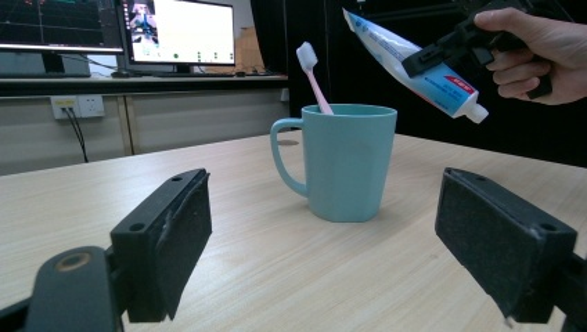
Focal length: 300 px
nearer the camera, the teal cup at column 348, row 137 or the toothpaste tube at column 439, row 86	the teal cup
